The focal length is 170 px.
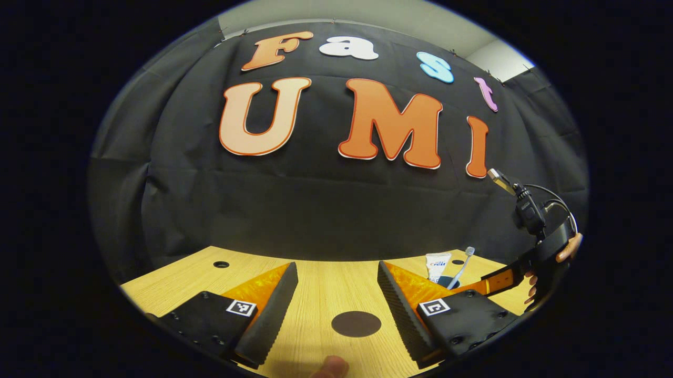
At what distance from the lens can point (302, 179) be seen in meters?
0.479

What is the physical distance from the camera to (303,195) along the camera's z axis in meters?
0.490

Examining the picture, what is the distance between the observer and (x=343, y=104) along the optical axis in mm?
449

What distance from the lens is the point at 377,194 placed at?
0.519m

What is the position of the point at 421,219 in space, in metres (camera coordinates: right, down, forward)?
(0.309, 0.107, 0.549)

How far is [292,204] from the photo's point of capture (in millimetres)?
491

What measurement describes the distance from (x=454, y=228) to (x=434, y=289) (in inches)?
26.55

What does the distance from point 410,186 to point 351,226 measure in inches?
9.81

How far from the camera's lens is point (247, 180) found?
0.461 metres

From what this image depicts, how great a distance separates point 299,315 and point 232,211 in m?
0.405

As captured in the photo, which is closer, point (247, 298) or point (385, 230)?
point (247, 298)

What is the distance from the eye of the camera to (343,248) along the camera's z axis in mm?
546

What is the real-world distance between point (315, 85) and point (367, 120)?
0.706 ft

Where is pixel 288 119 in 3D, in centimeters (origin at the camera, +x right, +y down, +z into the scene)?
(-14.1, -24.8, 43.6)

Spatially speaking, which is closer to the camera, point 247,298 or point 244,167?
point 247,298

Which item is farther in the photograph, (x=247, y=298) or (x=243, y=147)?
(x=243, y=147)

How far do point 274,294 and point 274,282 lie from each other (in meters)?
0.016

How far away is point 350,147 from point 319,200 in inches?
7.90

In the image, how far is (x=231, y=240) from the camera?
0.494 meters

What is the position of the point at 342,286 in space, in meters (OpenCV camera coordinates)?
(0.015, 0.300, 0.410)

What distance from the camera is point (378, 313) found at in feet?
0.946
